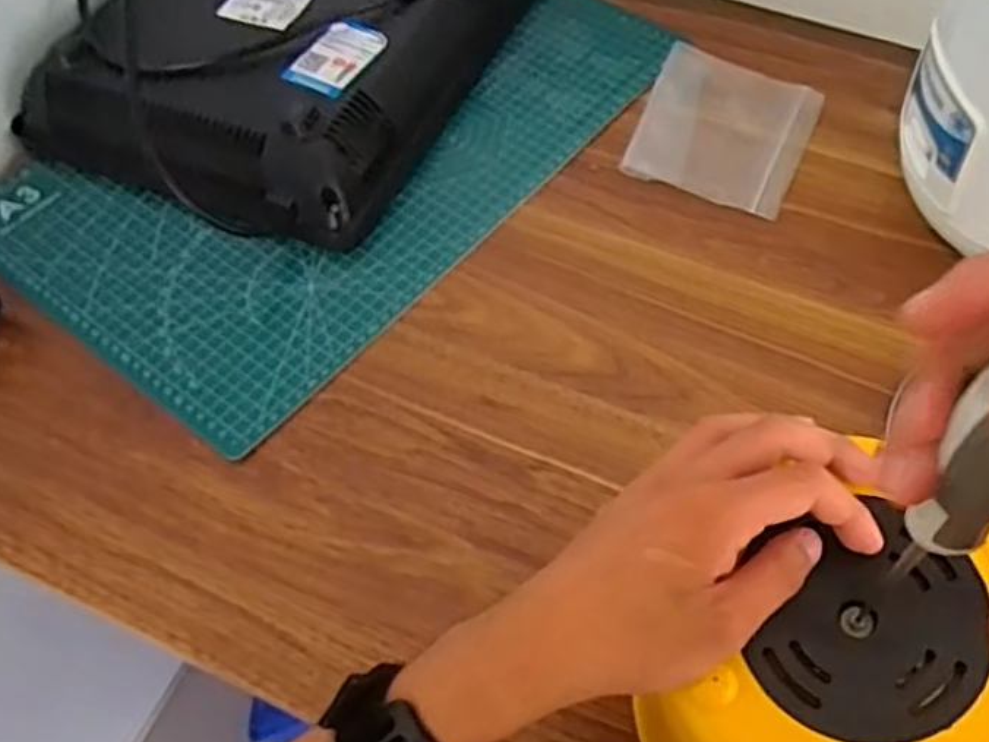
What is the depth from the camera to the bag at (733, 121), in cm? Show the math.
Edge pixels: (644, 104), (801, 160)
True size parallel to the image plane: about 11.5 cm
Size in the image = sqrt((801 - 644)^2 + (160 - 104)^2) = 167 px
Focal length: about 900 px
Distance = focal length * true size / size in the image = 900 * 11.5 / 167 = 62.0 cm
